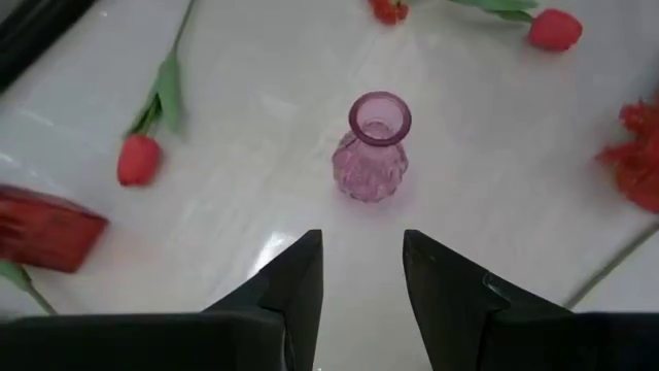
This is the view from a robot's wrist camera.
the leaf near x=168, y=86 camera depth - 32 cm.
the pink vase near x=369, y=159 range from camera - 24 cm.
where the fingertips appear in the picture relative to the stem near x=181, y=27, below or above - Below.
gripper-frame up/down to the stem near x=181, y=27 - Up: 10 cm.
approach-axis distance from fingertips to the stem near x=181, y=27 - 30 cm.
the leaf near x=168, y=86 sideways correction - Left: 17 cm.
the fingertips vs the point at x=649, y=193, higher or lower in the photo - Lower.
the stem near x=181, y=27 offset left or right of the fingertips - Left: 18 cm.
